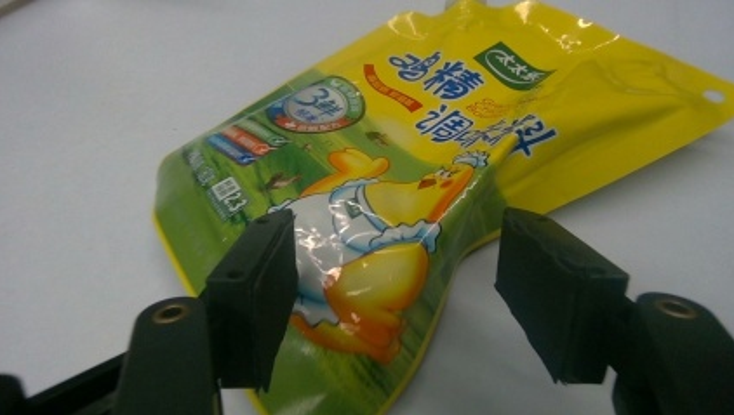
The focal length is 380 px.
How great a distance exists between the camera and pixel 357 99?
167mm

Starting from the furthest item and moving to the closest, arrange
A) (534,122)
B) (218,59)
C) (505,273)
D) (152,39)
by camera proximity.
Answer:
(152,39)
(218,59)
(534,122)
(505,273)

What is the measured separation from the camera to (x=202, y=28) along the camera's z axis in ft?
0.816

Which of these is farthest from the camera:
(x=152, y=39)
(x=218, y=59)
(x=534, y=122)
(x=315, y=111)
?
(x=152, y=39)

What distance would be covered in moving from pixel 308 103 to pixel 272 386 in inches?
4.49

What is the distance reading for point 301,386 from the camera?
0.099 meters

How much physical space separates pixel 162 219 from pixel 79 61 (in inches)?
7.33

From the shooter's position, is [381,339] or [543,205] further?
[543,205]

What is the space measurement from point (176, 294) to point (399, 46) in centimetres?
15.0

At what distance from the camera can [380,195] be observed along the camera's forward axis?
0.401 feet

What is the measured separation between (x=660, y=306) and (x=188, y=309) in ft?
0.261

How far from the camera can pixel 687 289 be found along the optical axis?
0.389 feet

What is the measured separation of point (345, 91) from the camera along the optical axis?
6.68 inches

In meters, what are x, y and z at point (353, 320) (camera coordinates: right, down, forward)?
(-0.003, 0.030, 0.101)

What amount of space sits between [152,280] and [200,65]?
139 mm

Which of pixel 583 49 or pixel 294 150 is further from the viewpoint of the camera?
pixel 583 49

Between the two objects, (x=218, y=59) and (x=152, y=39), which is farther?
(x=152, y=39)

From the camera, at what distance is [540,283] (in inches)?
3.05

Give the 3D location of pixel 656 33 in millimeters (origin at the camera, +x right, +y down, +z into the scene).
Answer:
(145, -87, 188)

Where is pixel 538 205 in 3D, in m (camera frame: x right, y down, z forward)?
(0.059, -0.001, 0.130)

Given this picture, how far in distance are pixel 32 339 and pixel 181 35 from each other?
19.6cm

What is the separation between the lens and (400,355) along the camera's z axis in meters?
0.103

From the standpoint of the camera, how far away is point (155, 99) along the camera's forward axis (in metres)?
0.210
